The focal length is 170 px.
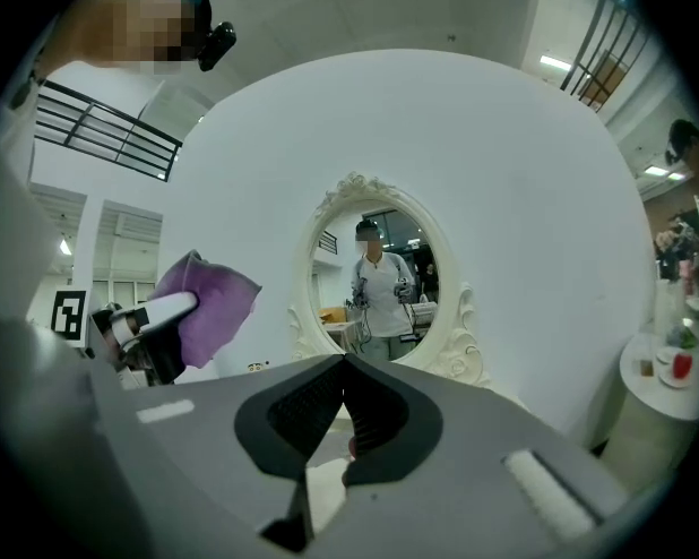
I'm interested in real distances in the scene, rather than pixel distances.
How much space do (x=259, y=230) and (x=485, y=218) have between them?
86.3 centimetres

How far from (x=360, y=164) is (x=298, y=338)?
69.2 cm

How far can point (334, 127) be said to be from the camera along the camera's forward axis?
60.2cm

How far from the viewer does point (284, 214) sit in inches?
25.57

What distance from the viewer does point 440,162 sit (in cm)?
47.6

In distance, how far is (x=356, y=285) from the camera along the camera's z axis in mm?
609

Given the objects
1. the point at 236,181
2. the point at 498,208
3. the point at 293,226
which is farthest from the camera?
the point at 236,181

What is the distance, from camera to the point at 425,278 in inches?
20.41

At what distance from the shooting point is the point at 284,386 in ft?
0.208

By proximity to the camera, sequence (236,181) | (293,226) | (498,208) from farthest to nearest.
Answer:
(236,181) → (293,226) → (498,208)

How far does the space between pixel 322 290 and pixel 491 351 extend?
1.981ft

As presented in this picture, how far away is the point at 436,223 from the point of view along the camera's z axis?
1.554 feet

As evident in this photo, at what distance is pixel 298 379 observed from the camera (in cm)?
7.0

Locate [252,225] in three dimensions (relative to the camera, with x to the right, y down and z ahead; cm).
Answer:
(-44.6, -24.6, 70.5)

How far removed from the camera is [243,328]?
2.321ft

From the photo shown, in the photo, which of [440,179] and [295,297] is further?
[295,297]

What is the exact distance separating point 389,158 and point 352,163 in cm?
14.0

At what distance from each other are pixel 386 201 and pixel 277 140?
27.63 inches

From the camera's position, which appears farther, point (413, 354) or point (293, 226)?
point (293, 226)

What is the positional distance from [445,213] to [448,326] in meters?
0.344

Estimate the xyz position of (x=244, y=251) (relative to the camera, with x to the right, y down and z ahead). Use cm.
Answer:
(-48.6, -12.6, 71.4)

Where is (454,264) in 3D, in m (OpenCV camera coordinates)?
(0.308, -0.043, 0.459)

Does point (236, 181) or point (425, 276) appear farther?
point (236, 181)
